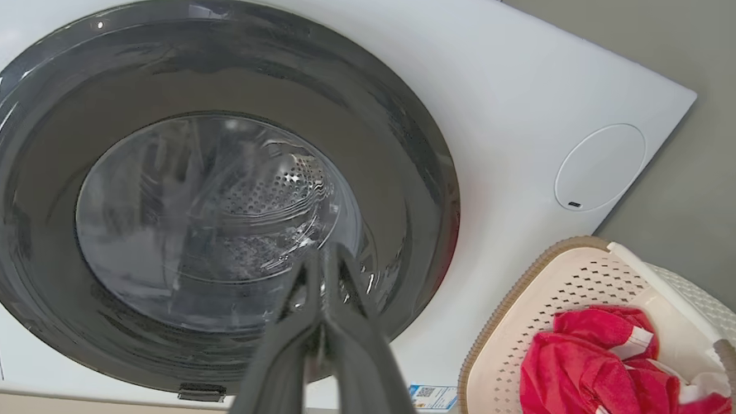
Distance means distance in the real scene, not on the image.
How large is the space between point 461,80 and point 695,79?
0.946 ft

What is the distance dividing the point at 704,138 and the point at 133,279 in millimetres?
639

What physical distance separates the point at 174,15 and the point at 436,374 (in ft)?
1.935

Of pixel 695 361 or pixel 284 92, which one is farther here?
pixel 695 361

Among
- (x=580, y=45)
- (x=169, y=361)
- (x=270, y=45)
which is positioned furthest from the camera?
(x=169, y=361)

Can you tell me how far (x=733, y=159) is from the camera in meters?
0.423

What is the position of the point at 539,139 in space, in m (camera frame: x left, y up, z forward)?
(-0.170, 0.068, 0.423)

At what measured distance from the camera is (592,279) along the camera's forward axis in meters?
0.458

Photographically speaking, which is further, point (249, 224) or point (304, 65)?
point (249, 224)

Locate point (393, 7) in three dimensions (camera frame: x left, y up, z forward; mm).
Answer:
(-20, 161, 322)

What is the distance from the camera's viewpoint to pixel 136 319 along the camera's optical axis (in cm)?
45.9

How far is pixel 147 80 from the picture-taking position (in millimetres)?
283

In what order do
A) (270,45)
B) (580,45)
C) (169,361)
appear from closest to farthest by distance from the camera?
(270,45) < (580,45) < (169,361)

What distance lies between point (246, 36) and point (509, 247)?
379 mm

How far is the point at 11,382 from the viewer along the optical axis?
1.597 ft

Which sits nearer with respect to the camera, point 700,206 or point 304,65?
point 304,65

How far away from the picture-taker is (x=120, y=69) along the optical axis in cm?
27.1

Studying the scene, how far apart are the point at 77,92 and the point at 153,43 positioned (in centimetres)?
7.3

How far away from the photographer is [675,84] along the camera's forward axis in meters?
0.423

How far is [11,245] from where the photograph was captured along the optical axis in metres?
0.336

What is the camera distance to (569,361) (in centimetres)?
46.3

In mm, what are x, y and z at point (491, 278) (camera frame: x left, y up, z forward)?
(-152, -89, 532)

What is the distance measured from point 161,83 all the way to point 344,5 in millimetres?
156
